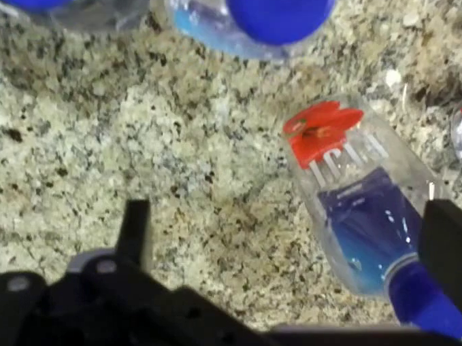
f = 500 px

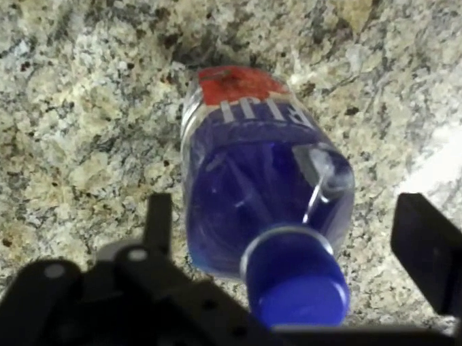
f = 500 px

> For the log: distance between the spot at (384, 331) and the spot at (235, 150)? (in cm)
about 9.7 cm
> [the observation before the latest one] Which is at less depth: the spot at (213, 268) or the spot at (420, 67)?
the spot at (420, 67)
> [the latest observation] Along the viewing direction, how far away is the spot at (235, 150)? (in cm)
about 18.2 cm
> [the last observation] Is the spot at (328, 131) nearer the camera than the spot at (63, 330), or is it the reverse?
the spot at (63, 330)
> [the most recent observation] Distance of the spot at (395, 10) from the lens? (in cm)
about 29.5 cm
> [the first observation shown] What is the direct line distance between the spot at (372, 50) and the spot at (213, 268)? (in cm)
about 20.5 cm
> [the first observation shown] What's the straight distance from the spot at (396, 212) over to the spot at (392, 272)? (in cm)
about 2.7 cm
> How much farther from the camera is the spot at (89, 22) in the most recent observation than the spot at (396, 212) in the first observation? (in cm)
5.2 cm
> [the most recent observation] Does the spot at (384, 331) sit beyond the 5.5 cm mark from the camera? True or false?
true
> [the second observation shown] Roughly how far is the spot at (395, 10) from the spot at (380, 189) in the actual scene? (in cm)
about 11.7 cm
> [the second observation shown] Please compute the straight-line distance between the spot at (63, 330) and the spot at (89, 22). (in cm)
about 21.6 cm
